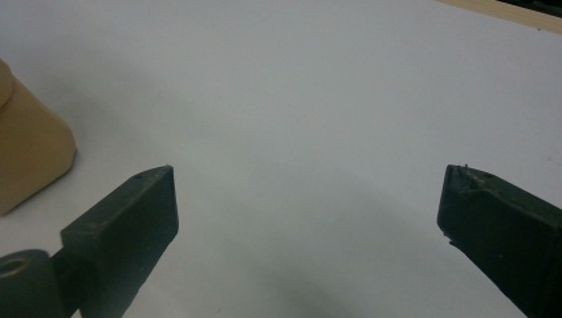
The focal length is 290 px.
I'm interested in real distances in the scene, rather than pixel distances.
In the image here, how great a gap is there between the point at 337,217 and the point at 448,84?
157 mm

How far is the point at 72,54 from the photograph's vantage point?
0.262 meters

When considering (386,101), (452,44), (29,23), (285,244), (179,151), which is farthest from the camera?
(29,23)

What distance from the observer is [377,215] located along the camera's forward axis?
0.548ft

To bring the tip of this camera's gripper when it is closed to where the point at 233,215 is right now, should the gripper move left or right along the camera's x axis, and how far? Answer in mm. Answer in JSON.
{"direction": "left", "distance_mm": 36}

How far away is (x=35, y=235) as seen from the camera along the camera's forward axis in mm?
160

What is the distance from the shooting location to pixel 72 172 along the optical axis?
185mm

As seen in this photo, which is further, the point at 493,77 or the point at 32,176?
the point at 493,77

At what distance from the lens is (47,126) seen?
0.526 ft

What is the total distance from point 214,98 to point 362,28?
16.7 cm

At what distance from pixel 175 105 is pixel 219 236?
11.4cm

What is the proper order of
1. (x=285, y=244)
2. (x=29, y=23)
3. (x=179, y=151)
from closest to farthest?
(x=285, y=244) → (x=179, y=151) → (x=29, y=23)

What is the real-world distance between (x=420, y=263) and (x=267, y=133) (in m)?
0.123

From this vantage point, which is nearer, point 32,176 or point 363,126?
point 32,176

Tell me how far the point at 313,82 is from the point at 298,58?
3.4cm

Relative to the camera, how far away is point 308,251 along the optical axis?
155 mm

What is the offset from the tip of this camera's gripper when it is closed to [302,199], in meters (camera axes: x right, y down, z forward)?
(0.005, 0.018, 0.061)

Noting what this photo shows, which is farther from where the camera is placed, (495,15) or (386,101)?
(495,15)

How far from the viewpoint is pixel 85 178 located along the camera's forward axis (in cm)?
18.3

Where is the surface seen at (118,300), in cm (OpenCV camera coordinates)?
(-3.6, 3.2, 6.4)

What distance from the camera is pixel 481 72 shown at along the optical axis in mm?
243

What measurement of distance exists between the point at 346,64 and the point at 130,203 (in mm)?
225

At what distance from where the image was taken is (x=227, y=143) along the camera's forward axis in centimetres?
19.9

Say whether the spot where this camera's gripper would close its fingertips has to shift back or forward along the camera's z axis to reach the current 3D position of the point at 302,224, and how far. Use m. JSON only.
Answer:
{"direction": "forward", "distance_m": 0.052}

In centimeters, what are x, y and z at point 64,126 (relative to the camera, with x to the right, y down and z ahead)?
(-13.3, -2.0, 17.6)

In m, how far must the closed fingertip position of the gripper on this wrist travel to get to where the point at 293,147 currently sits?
0.085

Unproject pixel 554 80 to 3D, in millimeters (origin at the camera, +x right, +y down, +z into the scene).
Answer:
(226, -64, 236)
